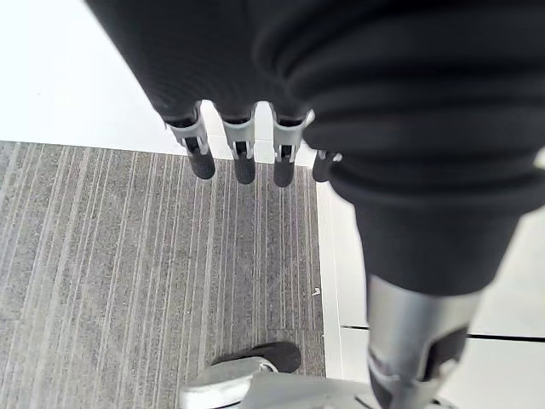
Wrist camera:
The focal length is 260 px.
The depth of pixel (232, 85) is 77 mm.
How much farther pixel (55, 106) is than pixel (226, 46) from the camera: 467 mm.
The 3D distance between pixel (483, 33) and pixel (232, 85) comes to 59 mm.
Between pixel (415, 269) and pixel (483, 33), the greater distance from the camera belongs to pixel (415, 269).
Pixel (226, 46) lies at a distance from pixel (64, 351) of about 707 mm.
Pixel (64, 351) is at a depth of 518 mm.
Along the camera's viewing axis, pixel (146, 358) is 536 mm out.
